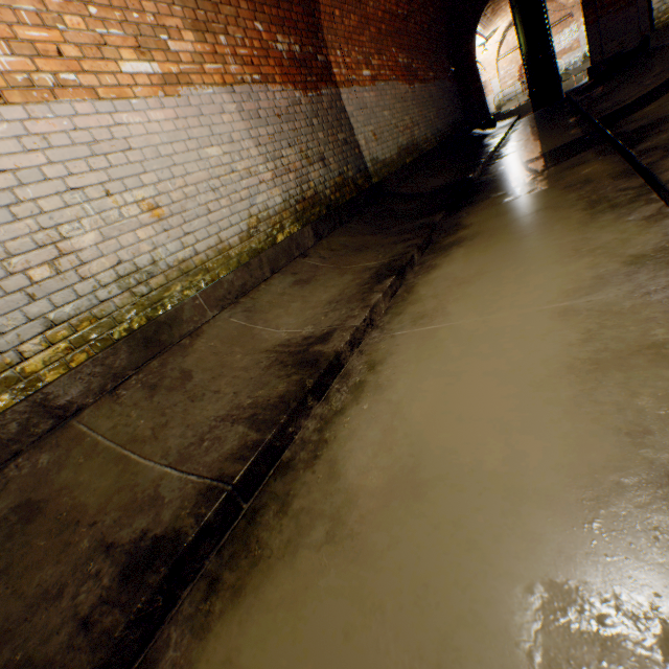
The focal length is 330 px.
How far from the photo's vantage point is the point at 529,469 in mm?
966

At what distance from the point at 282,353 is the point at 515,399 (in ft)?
4.82

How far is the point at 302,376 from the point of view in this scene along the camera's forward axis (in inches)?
74.4

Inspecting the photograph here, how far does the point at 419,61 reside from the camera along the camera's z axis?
9117 mm

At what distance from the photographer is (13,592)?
128 centimetres

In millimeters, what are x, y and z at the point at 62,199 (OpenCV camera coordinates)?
(-1859, -924, 2283)

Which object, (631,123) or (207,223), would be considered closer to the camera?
(207,223)

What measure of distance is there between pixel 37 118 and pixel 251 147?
196cm

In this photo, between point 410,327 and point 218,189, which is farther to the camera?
point 218,189

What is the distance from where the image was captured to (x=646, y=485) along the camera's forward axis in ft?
2.63

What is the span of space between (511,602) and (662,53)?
346 inches

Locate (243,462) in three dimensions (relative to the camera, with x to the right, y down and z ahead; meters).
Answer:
(-0.39, 0.55, 1.44)

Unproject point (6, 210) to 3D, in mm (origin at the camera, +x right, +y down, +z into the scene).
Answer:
(-2009, -759, 2051)

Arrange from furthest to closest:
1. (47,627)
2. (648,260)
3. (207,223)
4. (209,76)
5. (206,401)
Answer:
(209,76) → (207,223) → (206,401) → (648,260) → (47,627)

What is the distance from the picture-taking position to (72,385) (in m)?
2.09

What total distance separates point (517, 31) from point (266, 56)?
53.9ft

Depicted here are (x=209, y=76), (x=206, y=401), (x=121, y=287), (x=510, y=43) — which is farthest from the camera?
(x=510, y=43)

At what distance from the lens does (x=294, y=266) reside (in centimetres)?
362

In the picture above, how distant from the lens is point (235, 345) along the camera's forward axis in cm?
253

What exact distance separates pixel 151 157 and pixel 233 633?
10.7 feet

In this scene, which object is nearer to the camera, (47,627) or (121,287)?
(47,627)

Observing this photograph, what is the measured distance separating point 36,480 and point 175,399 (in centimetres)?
73

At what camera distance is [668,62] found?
16.1ft
